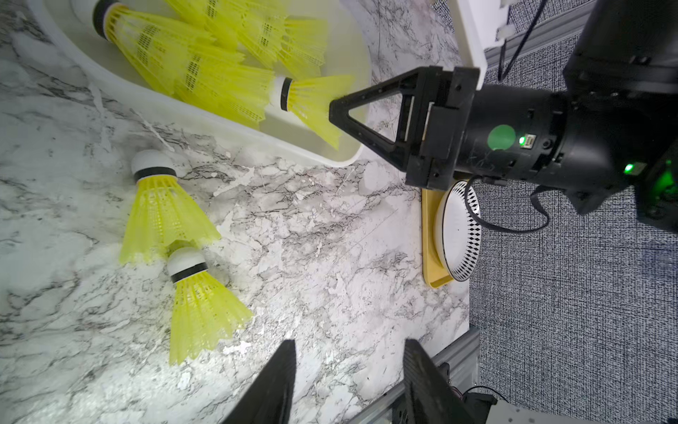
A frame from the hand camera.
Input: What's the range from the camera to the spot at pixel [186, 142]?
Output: It's roughly 21.1 cm from the lens.
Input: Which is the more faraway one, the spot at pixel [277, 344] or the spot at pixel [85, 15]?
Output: My answer is the spot at pixel [277, 344].
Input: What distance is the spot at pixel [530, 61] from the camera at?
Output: 62.7 cm, roughly.
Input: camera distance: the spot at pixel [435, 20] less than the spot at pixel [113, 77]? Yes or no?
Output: No
